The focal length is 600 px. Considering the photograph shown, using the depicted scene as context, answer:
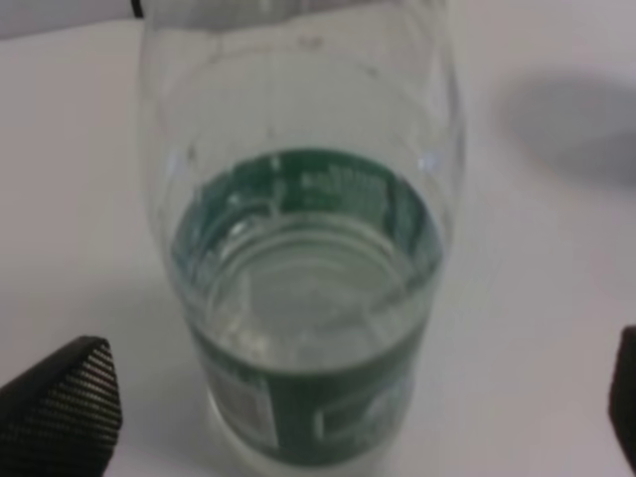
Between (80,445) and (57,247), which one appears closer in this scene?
(80,445)

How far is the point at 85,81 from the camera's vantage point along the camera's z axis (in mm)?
241

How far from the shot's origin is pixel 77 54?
258mm

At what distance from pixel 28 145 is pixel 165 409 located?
11.7 centimetres

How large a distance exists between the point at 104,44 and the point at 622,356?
23.7 centimetres

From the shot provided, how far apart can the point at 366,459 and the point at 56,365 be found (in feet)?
0.231

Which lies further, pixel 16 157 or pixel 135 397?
pixel 16 157

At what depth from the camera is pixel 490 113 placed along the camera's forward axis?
0.792 ft

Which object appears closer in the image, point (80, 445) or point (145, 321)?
point (80, 445)

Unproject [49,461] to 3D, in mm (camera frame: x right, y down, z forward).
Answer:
(-44, 36, 98)

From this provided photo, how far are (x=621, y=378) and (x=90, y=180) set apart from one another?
0.531ft

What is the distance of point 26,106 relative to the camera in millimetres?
225

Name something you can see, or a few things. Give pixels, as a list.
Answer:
- bottle [303,288]

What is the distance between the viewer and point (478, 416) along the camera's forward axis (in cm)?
14.7

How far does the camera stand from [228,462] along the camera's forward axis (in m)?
0.136

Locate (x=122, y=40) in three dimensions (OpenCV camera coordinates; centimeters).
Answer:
(-8.8, -8.8, 26.7)

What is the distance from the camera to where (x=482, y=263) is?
0.183 meters

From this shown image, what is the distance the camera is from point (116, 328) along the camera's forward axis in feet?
0.516
